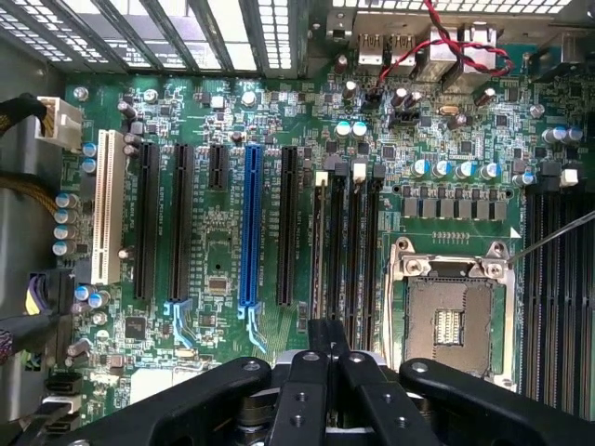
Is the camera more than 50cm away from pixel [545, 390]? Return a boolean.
false
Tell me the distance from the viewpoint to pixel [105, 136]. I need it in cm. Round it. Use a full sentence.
Along the camera's viewing axis, pixel [105, 136] is 20cm out.
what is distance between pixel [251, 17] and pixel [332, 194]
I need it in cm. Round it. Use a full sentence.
Pixel [251, 17] and pixel [332, 194] are 10cm apart.
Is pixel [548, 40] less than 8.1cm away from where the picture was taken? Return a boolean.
false
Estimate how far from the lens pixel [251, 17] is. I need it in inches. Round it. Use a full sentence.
Seen from the camera, pixel [251, 17] lies at a depth of 6in.
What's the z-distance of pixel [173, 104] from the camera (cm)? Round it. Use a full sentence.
Along the camera's viewing axis, pixel [173, 104] is 22cm out.
